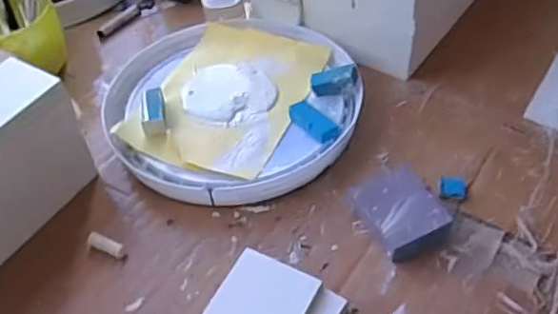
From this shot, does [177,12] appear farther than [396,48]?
Yes

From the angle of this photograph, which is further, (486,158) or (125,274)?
(486,158)

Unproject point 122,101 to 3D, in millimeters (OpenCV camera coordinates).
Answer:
(-195, -69, 709)

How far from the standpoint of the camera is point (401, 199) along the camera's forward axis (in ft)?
1.88

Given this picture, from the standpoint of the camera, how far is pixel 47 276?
23.15 inches

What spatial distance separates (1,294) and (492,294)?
48.8 centimetres

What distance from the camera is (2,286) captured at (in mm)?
592

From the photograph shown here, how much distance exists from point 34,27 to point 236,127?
0.31 m

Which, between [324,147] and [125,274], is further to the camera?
[324,147]

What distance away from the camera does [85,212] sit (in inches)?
25.12

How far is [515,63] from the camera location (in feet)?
2.50

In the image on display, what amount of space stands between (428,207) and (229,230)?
0.20m

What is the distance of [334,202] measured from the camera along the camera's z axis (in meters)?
0.61

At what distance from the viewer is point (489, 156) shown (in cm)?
64.8

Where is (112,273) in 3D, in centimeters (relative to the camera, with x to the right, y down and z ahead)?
(-16.9, 11.8, 57.8)

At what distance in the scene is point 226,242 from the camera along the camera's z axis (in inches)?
23.10

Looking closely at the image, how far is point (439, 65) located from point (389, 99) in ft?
0.31

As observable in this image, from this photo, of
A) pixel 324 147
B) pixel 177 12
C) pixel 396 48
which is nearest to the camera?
pixel 324 147

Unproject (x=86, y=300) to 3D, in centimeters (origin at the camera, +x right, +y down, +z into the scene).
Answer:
(-19.0, 14.1, 56.0)

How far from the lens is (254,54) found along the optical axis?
76.2 cm

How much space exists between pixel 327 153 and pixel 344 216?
76 mm

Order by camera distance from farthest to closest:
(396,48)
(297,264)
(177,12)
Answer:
(177,12) → (396,48) → (297,264)

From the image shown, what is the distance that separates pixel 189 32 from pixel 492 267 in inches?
19.46
